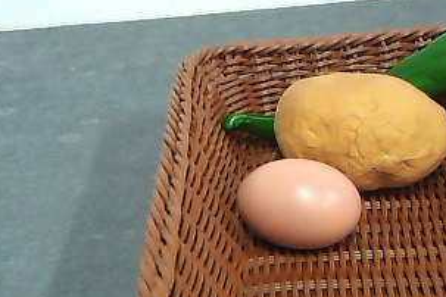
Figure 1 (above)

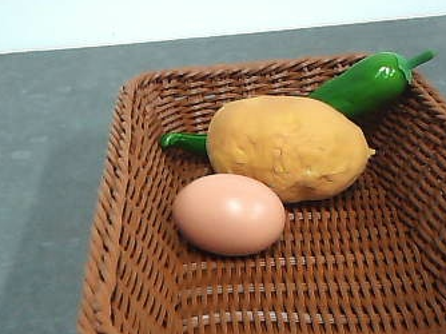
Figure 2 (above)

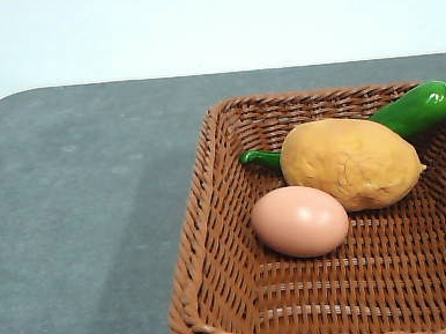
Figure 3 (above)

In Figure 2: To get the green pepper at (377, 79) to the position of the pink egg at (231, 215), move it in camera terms 97 mm to the left, 86 mm down and 68 mm back.
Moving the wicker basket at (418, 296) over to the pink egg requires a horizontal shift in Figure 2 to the left.
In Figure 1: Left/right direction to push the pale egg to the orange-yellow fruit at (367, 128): right.
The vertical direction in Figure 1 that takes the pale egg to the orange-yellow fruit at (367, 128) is up.
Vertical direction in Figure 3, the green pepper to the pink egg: down.
